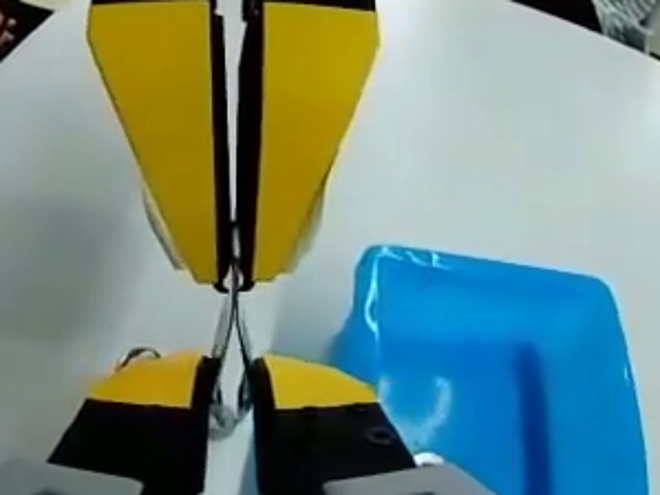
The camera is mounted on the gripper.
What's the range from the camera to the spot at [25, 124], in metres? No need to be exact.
0.23 m.
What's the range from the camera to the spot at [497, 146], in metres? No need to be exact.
0.33 m.
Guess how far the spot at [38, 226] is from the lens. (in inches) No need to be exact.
8 in.
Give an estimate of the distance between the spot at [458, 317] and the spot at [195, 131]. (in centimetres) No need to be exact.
16 cm.
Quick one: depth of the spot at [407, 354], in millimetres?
205 mm.
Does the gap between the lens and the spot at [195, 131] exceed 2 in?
Yes.
